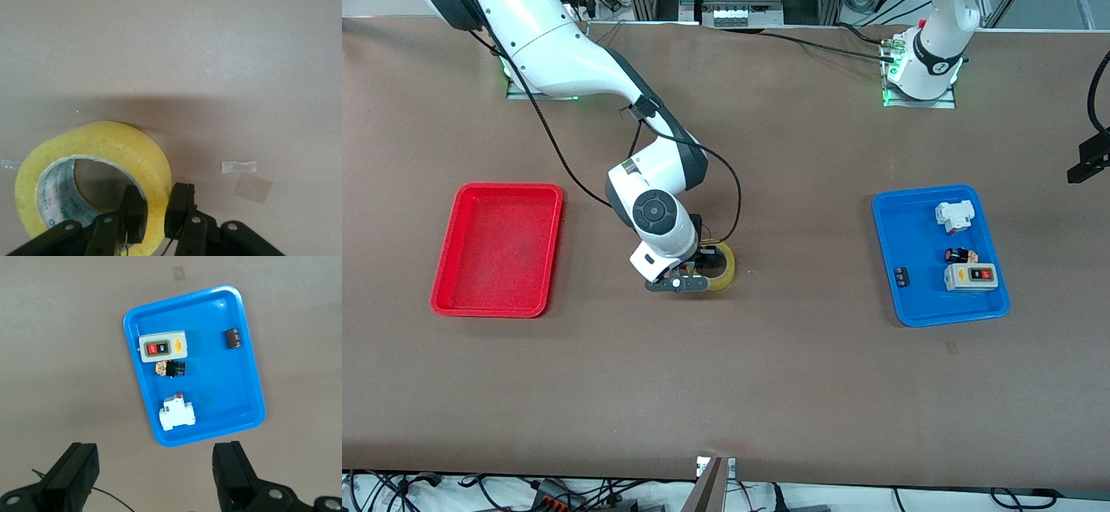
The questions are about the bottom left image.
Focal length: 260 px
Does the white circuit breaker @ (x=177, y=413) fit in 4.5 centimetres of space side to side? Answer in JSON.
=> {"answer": false}
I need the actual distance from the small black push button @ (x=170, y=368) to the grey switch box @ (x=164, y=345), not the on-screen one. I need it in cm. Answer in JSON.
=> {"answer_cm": 5.8}
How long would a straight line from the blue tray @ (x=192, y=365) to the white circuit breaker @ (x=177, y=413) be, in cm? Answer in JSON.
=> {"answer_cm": 11.6}
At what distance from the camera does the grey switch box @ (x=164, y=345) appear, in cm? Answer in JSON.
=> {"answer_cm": 55.5}
